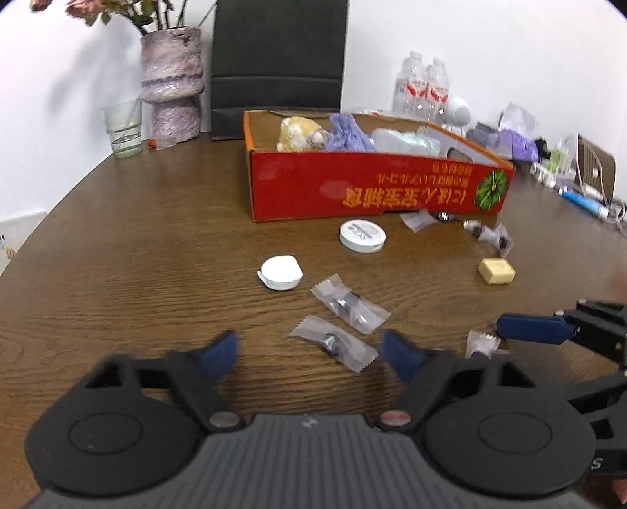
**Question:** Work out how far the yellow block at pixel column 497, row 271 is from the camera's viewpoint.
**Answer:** 0.223 meters.

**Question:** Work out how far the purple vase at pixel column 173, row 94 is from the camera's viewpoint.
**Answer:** 0.437 meters.

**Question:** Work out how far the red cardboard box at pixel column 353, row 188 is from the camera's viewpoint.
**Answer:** 0.274 meters.

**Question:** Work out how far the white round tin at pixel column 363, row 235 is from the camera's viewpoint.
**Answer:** 0.253 meters.

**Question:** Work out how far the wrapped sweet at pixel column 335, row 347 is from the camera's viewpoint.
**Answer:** 0.165 meters.

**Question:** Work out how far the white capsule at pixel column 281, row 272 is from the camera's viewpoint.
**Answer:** 0.204 meters.

